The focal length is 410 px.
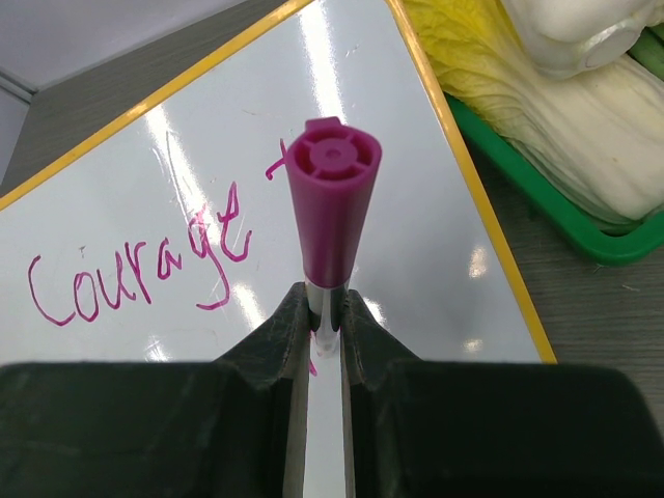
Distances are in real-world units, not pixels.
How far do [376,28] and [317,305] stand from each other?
0.12 m

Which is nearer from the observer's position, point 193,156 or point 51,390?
point 51,390

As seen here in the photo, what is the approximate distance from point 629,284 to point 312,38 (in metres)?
0.22

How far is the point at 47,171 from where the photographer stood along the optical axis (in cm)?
22.7

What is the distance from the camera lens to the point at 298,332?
98mm

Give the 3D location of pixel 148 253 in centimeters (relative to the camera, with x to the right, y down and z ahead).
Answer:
(-10.1, 0.3, 22.1)

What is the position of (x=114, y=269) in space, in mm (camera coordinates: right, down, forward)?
(-125, 12, 230)

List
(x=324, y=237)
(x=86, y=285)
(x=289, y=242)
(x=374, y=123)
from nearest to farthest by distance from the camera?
(x=324, y=237) < (x=374, y=123) < (x=289, y=242) < (x=86, y=285)

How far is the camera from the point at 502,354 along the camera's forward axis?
0.18 m

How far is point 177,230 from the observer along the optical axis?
0.700ft

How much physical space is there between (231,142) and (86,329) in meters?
0.15

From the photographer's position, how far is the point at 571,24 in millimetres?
162

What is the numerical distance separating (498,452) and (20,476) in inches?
1.38

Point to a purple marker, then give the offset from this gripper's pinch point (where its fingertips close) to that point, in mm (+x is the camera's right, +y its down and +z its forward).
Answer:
(332, 213), offset (3, -23, -86)

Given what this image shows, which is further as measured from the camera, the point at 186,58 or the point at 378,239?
the point at 186,58

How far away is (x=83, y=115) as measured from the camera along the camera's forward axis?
0.60 metres

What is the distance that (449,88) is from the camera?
246 millimetres

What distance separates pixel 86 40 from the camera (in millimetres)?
633
